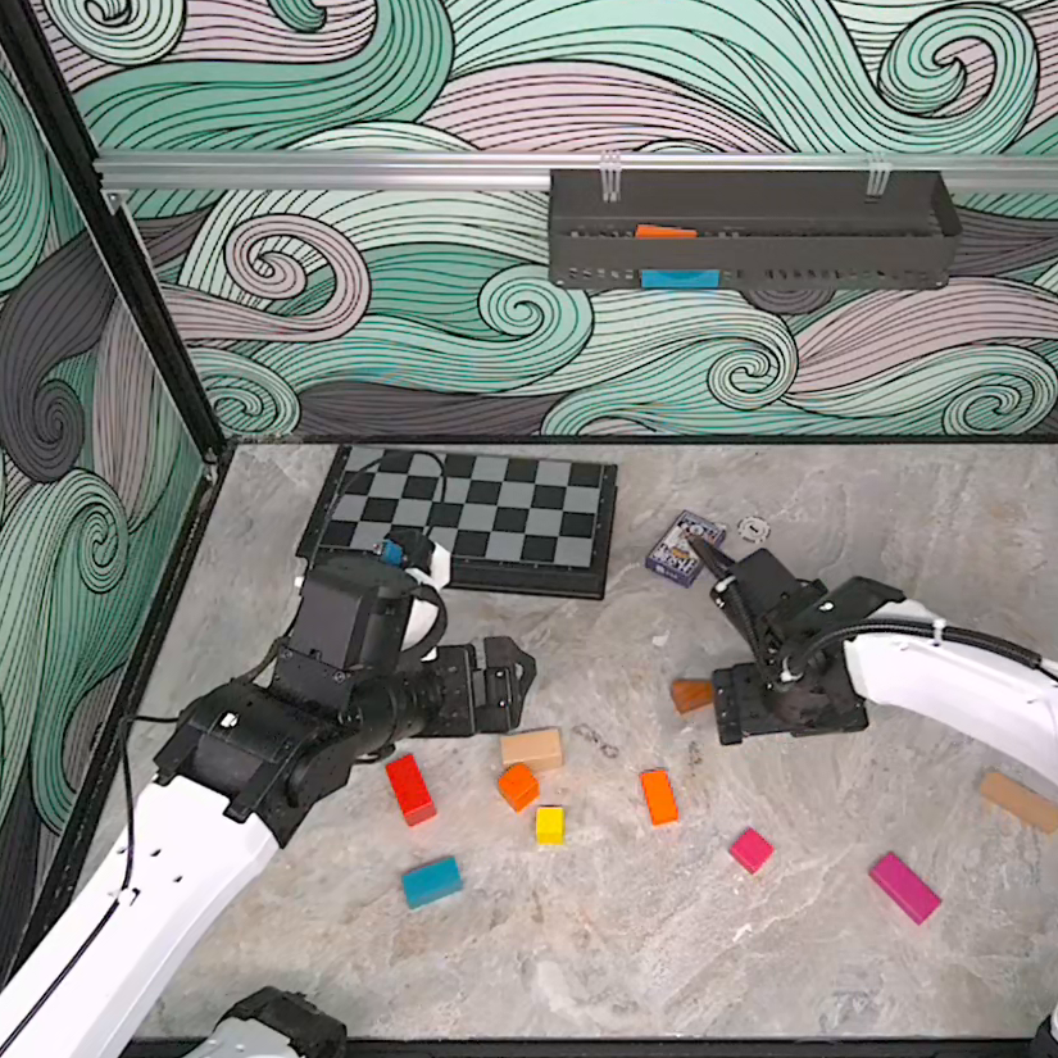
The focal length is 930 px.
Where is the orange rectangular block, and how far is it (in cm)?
(657, 788), 92.4 cm
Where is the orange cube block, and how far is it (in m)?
(518, 785), 0.910 m
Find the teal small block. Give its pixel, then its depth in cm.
(423, 884), 86.8 cm
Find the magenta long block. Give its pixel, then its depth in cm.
(911, 893), 85.8 cm
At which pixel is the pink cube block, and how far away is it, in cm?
(750, 850), 88.6 cm
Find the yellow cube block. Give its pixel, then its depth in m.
(550, 825), 0.879 m
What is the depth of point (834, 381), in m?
1.21
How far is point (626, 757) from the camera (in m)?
0.95
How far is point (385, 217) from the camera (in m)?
1.03
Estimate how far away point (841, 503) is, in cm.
117.0
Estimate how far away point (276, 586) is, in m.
1.09
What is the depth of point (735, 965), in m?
0.82
